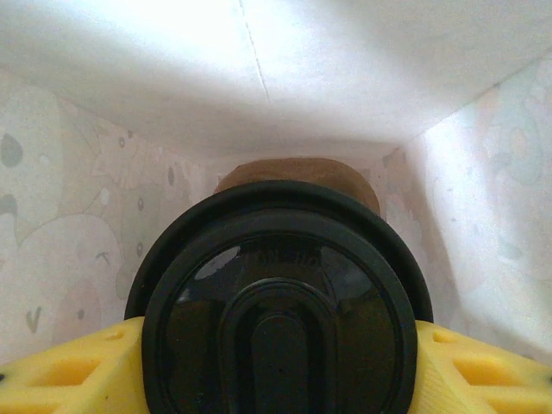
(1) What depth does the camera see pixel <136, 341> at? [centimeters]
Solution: Around 8.0 centimeters.
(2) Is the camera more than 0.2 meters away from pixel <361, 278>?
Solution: no
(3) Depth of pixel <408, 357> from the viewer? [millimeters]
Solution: 79 millimeters.
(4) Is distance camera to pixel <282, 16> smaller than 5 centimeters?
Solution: no
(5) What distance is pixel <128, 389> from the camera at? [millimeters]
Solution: That's 77 millimeters.
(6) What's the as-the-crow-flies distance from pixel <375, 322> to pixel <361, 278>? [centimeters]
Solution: They're about 1.1 centimeters apart.
